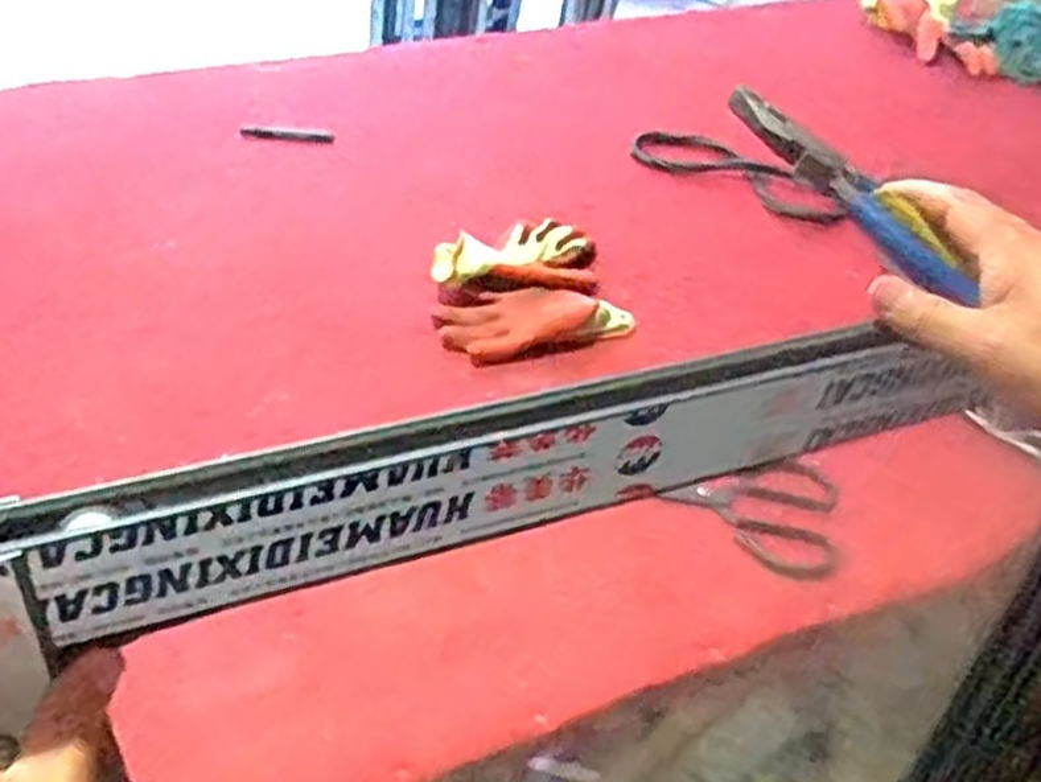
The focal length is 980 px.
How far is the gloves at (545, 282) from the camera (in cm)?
115.7
